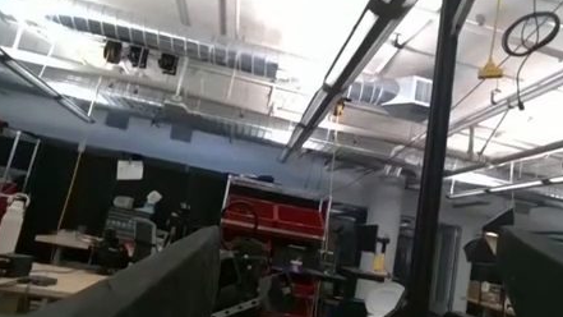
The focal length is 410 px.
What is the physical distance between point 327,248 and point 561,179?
9.580 ft

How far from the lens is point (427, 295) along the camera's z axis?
76.8 centimetres

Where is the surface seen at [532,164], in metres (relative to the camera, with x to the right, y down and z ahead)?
(3.162, 0.067, 4.876)

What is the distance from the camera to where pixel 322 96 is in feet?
13.235

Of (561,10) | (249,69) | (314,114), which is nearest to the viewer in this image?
(561,10)

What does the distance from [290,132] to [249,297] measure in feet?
15.374

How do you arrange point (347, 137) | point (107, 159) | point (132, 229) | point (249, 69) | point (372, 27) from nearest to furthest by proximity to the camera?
point (372, 27) → point (132, 229) → point (249, 69) → point (107, 159) → point (347, 137)

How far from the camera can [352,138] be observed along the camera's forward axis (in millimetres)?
5293

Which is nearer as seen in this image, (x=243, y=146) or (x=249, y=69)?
(x=249, y=69)

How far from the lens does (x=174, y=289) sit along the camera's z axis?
0.081 m

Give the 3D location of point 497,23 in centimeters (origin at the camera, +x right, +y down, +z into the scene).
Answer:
(157.9, -98.9, 290.3)

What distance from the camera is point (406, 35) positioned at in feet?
10.831

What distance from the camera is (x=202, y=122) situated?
5343 millimetres

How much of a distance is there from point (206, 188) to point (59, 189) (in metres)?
1.523

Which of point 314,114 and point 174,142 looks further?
point 174,142

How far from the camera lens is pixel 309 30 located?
3.525m

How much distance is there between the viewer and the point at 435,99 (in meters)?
0.873

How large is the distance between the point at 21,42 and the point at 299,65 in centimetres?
291.5

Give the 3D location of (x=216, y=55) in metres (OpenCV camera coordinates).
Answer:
(-0.588, -0.945, 3.949)

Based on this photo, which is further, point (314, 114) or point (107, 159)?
point (107, 159)

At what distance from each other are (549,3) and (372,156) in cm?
286.3

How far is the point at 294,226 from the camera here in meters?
5.027

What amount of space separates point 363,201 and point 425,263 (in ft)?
15.492
